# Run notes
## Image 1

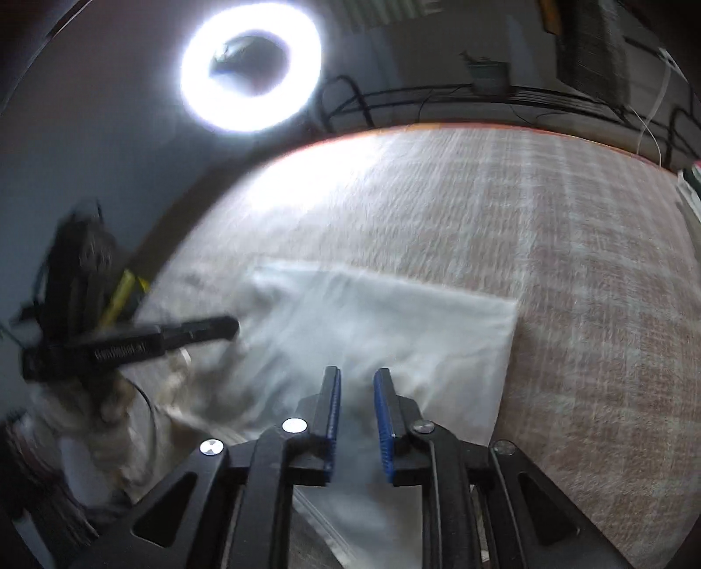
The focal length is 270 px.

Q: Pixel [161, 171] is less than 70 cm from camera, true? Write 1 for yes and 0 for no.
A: 0
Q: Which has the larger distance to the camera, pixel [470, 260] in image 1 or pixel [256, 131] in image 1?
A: pixel [256, 131] in image 1
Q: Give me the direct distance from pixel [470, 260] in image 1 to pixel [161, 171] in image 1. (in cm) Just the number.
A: 219.5
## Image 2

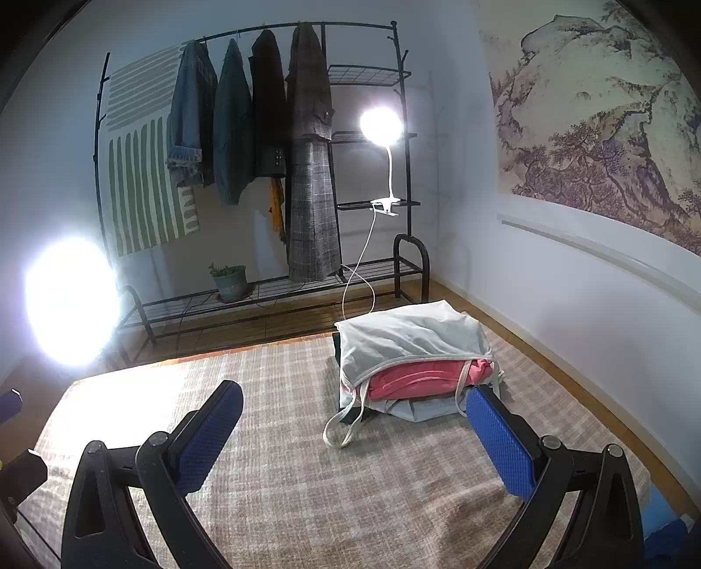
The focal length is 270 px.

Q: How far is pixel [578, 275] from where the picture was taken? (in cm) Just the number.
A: 68.2
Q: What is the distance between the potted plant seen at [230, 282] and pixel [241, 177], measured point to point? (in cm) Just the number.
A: 47.7
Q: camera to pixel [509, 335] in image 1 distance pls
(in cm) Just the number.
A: 13.3
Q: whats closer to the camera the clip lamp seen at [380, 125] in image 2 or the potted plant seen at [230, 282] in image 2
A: clip lamp
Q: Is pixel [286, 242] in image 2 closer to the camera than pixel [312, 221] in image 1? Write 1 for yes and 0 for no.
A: 0
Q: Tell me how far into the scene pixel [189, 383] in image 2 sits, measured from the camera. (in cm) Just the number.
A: 48.5
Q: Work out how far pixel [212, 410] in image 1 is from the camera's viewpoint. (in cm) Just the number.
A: 19.9
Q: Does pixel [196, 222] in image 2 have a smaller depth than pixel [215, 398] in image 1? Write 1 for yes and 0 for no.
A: 0
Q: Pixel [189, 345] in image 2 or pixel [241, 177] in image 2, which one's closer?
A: pixel [241, 177] in image 2
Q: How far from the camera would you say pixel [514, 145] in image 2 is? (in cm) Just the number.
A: 79.3
